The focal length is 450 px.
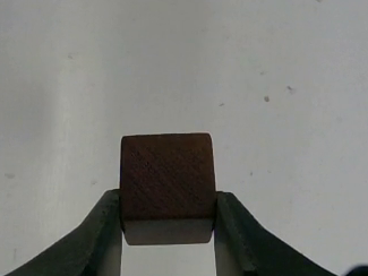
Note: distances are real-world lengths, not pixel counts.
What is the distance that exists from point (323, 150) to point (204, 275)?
0.557ft

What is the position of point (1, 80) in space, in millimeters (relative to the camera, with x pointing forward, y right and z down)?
(322, -133, -42)

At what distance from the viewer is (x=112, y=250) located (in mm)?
92

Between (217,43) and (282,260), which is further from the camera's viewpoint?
(217,43)

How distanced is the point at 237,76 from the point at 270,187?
0.369 ft

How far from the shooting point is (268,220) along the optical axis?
43.4 cm

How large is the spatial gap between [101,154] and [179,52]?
4.18 inches

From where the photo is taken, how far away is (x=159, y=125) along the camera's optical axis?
1.233ft

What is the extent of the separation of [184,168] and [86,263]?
0.198 ft

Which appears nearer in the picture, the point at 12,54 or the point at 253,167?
the point at 12,54

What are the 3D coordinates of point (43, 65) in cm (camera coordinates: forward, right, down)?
(33.1, -10.5, -5.5)

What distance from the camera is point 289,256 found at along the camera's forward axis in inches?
3.50

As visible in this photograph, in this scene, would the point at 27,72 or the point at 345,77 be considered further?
the point at 345,77

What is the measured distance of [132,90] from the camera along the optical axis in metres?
0.362

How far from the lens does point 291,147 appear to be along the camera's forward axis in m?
0.431

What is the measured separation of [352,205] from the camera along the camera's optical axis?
0.472 meters

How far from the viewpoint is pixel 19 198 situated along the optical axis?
1.114 ft

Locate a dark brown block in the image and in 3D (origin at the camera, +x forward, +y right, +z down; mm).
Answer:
(165, 168), at (141, -6, 10)
